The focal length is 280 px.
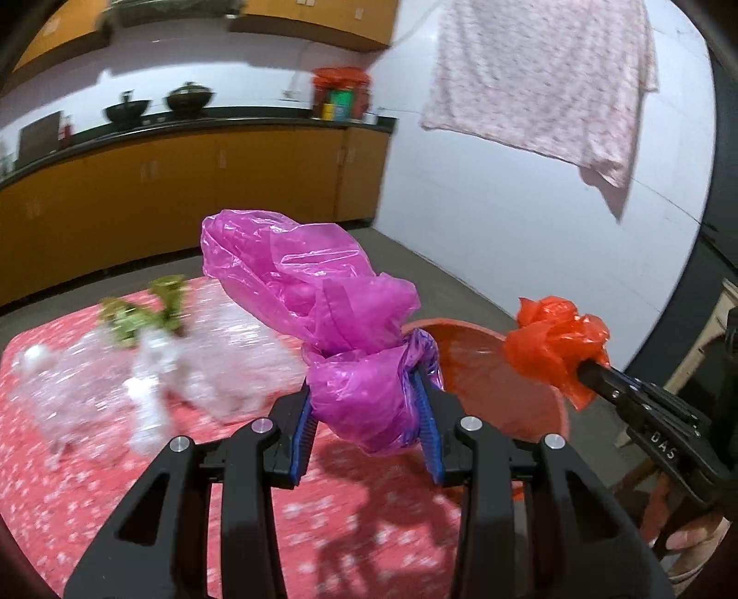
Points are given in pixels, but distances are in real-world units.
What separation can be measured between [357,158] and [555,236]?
1287 millimetres

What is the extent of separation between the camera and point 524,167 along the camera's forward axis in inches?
44.31

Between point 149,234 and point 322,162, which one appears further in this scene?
point 322,162

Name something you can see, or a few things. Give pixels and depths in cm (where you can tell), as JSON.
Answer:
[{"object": "crumpled magenta plastic bag", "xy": [318, 313]}, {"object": "red flowered cloth", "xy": [68, 483]}, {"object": "green wrapper", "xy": [138, 313], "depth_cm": 28.0}, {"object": "pale patterned cloth", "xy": [544, 79]}]

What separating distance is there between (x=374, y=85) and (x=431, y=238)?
1310 millimetres

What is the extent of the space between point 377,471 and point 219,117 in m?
2.105

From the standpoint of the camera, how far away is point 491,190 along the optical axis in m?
1.313

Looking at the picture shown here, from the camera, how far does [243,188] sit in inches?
54.57

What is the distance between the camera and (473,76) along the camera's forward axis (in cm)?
115.1

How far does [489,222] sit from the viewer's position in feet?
4.509

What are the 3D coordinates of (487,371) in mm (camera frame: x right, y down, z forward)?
(197, 118, 432)

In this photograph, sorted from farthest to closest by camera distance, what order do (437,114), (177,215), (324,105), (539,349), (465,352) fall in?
(324,105) → (437,114) → (177,215) → (465,352) → (539,349)

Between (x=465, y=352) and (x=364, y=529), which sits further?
(x=465, y=352)

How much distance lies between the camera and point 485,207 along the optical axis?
137.0 centimetres

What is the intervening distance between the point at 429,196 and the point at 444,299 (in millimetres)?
667

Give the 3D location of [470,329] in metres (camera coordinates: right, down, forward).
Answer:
(0.161, 0.047, 0.428)

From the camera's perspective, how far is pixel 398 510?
18.8 cm

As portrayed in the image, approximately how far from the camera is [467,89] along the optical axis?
1.212 m
